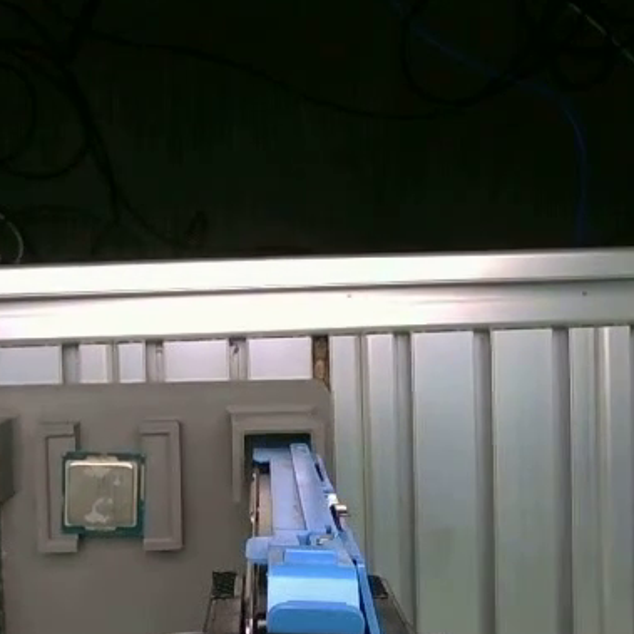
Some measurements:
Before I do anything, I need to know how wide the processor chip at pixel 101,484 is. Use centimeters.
3.5 cm.
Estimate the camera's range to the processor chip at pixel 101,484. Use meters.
0.298 m.
